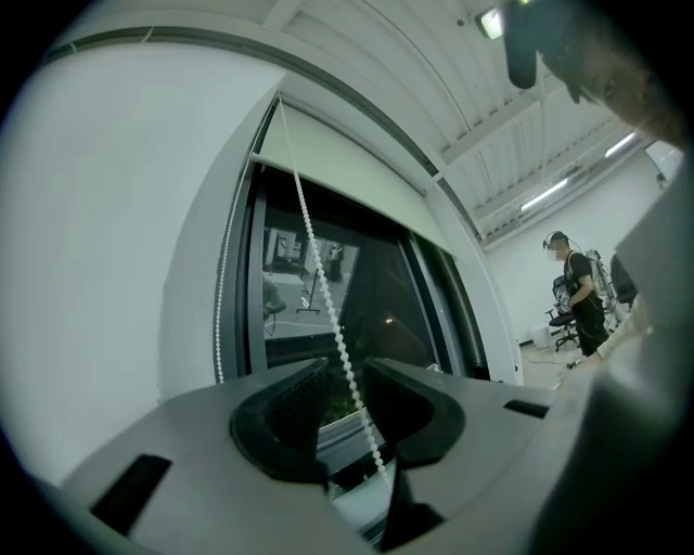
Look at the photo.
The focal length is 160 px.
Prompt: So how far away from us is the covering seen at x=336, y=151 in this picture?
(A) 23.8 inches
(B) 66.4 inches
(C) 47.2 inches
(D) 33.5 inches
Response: A

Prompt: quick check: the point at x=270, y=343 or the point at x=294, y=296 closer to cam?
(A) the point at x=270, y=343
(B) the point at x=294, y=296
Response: A

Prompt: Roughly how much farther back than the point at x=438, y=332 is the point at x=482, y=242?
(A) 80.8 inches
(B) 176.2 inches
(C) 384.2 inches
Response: A

